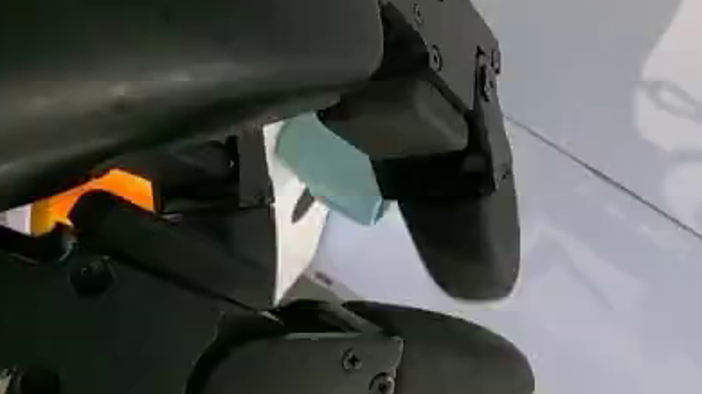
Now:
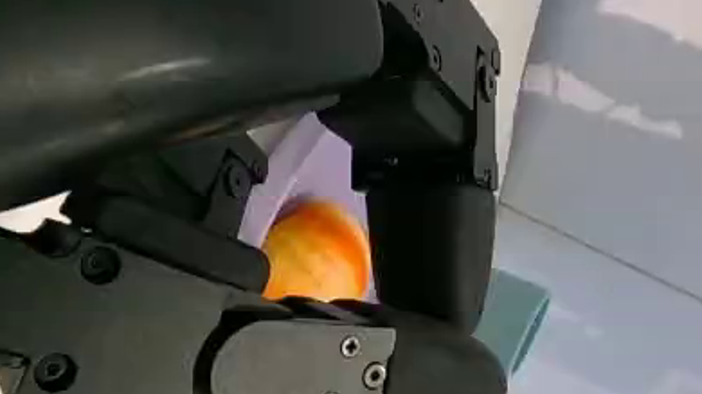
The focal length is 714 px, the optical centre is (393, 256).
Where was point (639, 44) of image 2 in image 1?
out of view
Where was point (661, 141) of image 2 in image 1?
out of view
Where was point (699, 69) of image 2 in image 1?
out of view
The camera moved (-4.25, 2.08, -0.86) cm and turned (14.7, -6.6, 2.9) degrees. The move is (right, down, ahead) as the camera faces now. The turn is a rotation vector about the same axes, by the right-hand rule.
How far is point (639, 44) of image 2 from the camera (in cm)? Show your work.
Match in image 1: out of view, so can't triangulate
Estimated depth ≈ 53.1 cm
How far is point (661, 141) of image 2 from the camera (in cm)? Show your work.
Match in image 1: out of view, so can't triangulate
Estimated depth ≈ 55.9 cm
